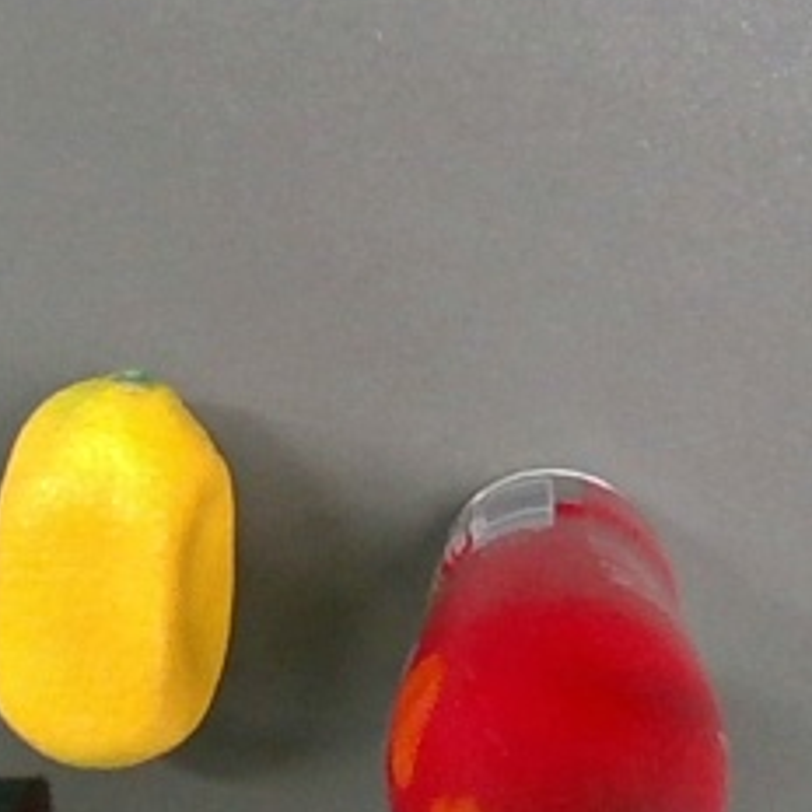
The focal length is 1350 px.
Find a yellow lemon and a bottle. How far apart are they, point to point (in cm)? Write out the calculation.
Yellow lemon: at (110, 526), depth ≈ 25.0 cm
Bottle: at (554, 736), depth ≈ 16.2 cm
Gap in the image plane ≈ 8.1 cm
Depth gap = 25.0 − 16.2 = 8.8 cm
Distance = √(gap in the image plane² + depth gap²) = √(8.1² + 8.8²) = 12.0 cm
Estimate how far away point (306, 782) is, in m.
0.304
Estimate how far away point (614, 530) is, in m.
0.267
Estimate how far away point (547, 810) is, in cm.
14.8
